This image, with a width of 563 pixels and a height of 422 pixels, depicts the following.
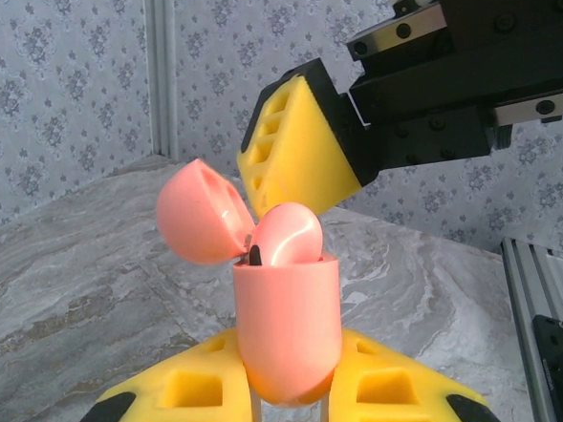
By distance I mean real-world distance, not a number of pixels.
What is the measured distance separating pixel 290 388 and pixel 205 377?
1.5cm

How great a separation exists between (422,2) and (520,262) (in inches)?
23.62

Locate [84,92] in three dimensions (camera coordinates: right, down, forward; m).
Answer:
(-0.338, -0.204, 0.642)

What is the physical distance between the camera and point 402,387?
0.222 ft

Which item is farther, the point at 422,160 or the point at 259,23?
the point at 259,23

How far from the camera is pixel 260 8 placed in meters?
0.672

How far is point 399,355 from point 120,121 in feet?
2.539

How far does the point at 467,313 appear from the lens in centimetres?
48.8

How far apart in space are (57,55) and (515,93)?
64.9 centimetres

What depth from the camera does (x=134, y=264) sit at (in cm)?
49.7

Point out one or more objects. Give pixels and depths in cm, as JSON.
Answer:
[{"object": "coral case", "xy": [290, 310], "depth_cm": 6.6}, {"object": "lid", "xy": [198, 213], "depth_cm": 6.8}]

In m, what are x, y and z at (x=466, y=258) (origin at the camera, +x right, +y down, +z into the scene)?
(0.301, 0.077, 0.603)

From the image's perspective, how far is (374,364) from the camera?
0.232ft

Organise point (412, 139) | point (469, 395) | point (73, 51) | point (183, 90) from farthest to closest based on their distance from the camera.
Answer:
point (183, 90) > point (73, 51) > point (412, 139) > point (469, 395)

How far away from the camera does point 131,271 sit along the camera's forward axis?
0.485 m

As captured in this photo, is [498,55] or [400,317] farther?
[400,317]

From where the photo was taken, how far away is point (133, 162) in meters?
0.777

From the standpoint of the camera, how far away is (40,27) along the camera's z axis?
544 mm
